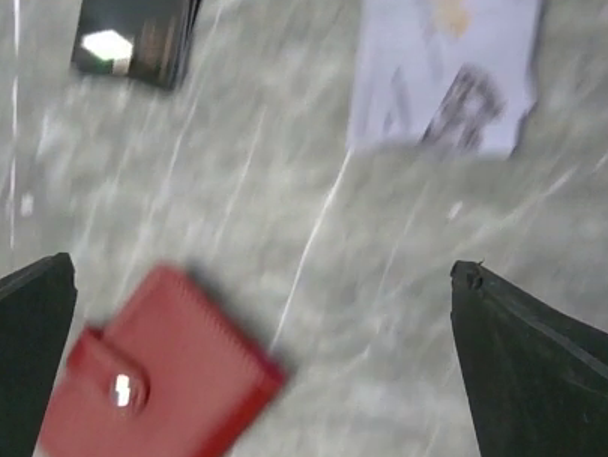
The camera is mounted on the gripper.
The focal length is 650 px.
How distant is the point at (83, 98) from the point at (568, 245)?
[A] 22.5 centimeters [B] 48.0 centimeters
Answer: A
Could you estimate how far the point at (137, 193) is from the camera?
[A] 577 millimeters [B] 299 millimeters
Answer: B
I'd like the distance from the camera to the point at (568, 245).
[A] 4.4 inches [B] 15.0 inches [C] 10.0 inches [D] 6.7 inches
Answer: C
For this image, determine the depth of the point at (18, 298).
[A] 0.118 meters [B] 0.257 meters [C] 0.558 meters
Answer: A
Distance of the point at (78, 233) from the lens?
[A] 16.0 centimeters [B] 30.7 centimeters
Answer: B
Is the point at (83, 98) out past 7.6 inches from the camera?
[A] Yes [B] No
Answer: A
